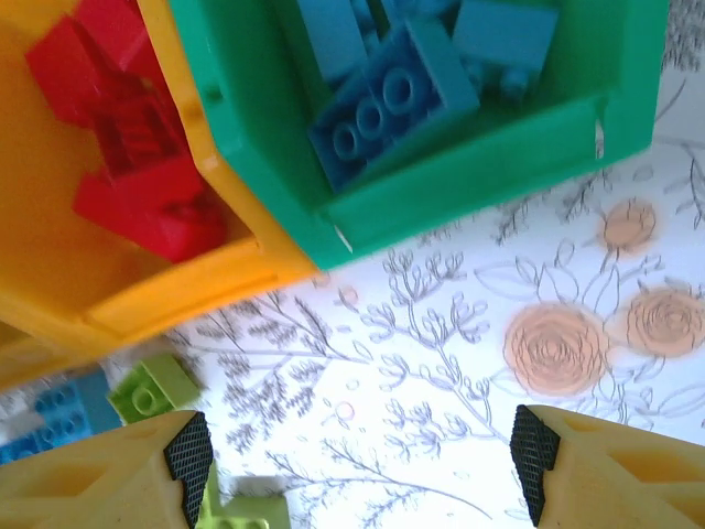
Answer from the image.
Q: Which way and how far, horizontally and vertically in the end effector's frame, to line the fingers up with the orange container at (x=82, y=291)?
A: 12.7 centimetres left / 2.3 centimetres down
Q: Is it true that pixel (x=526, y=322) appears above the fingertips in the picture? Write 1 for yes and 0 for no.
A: 1
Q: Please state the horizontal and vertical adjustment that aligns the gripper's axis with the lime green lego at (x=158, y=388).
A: 9.9 centimetres left / 7.4 centimetres down
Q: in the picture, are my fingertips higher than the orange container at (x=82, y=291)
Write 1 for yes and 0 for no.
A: 0
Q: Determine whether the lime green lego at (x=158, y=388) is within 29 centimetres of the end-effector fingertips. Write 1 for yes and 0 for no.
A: 1
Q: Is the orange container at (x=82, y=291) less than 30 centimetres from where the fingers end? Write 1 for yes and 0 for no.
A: 1
